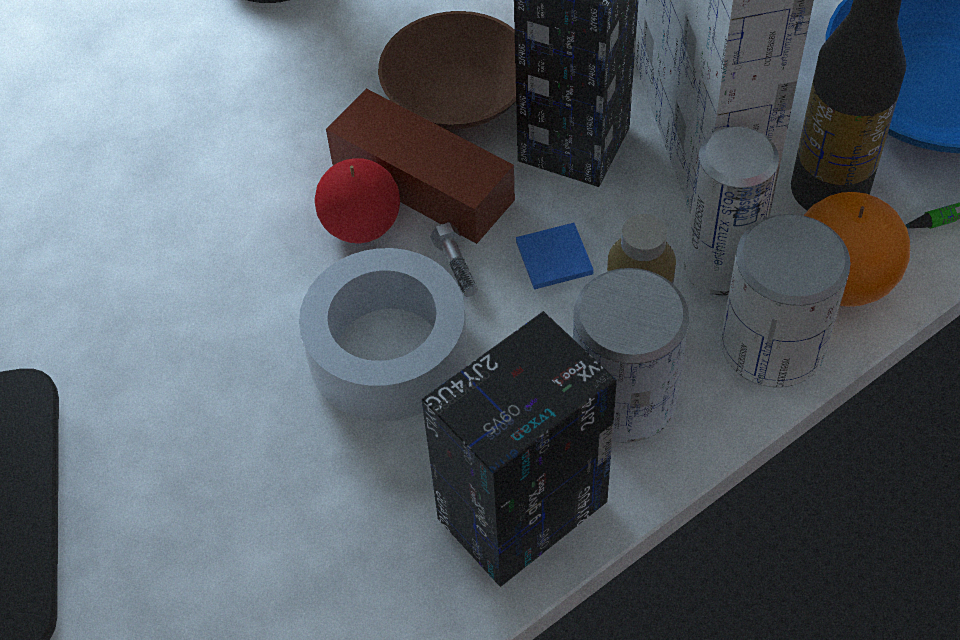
Distance of the bowl at column 451, row 68 from the lens?
(A) 1209 mm (B) 747 mm
(A) 1209 mm
Tell me if the block at column 426, row 164 is nearer to the camera than 2000 mm.
(A) Yes (B) No
(A) Yes
distance camera the bolt at column 454, row 256
(A) 748 mm (B) 354 mm (C) 514 mm (D) 1088 mm
(D) 1088 mm
Which lies at the greater depth: the box at column 521, row 446 or point column 365, row 344?
(A) the box at column 521, row 446 (B) point column 365, row 344
(B) point column 365, row 344
Tell me if point column 455, row 33 is beyond 490 mm from the camera.
(A) No (B) Yes
(B) Yes
Tell which is farther away: point column 371, row 291 or point column 439, row 416.
(A) point column 439, row 416 (B) point column 371, row 291
(B) point column 371, row 291
Could you figure out which of point column 449, row 470 and point column 807, row 68 is farther away?
(A) point column 449, row 470 (B) point column 807, row 68
(B) point column 807, row 68
